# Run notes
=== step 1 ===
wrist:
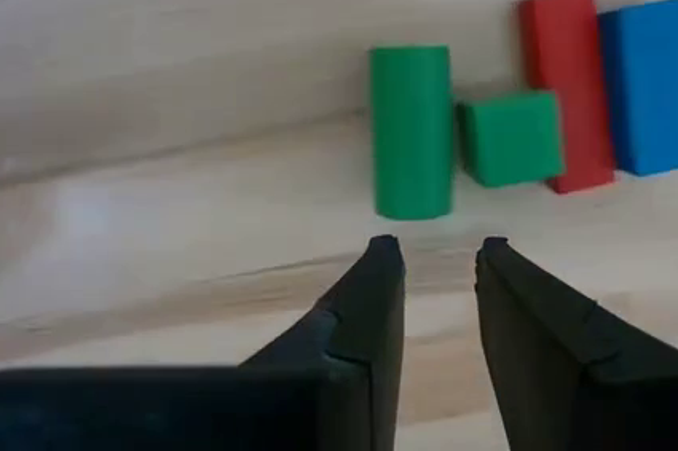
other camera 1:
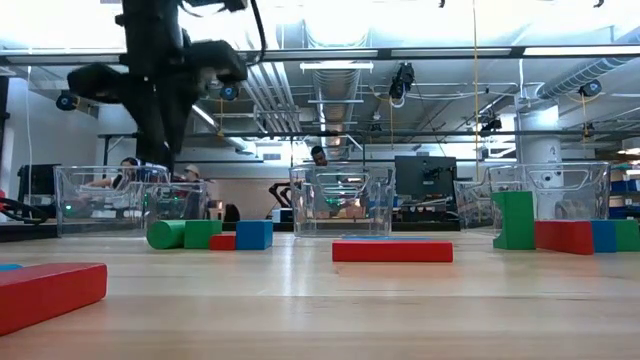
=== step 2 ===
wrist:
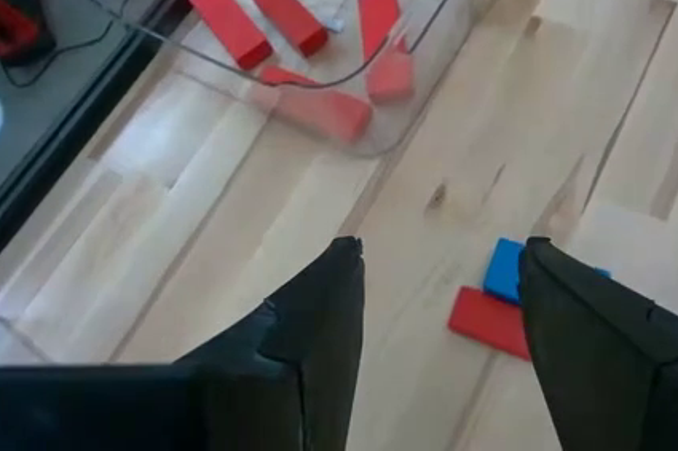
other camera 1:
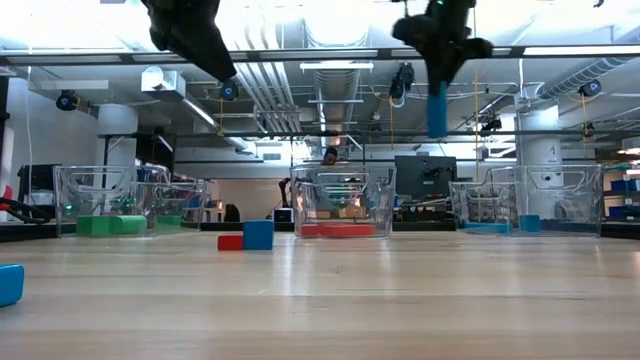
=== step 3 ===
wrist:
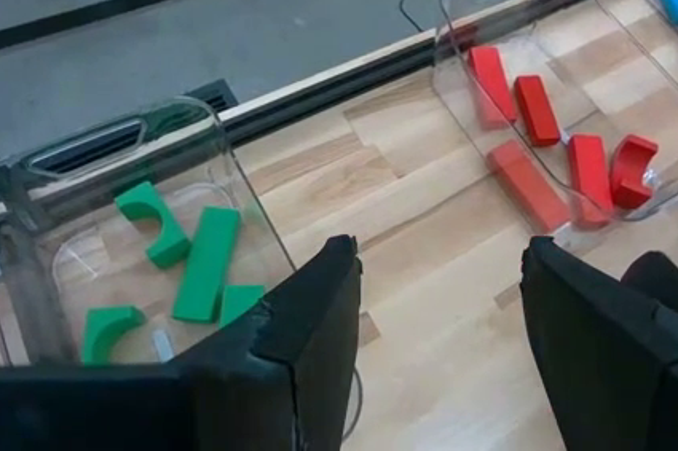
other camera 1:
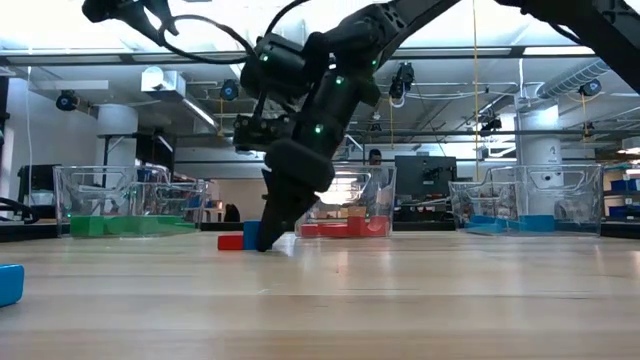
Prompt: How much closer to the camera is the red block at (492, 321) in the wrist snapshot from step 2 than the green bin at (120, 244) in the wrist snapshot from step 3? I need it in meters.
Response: 0.134 metres

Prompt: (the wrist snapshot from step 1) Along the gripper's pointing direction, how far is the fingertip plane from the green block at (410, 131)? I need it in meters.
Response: 0.072 metres

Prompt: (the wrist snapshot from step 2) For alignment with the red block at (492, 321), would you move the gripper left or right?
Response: right

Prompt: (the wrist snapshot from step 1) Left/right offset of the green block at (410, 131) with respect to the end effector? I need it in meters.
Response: 0.005 metres left

